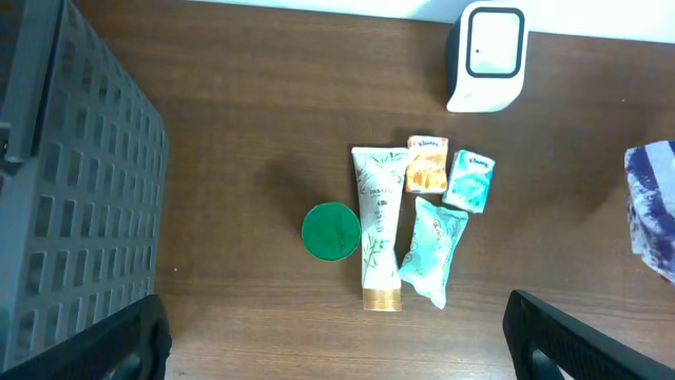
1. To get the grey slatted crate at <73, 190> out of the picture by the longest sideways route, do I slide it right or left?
Right.
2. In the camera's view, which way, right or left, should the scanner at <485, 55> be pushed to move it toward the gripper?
Left.
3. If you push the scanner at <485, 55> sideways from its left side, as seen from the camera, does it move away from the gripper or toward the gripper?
Away from the gripper.
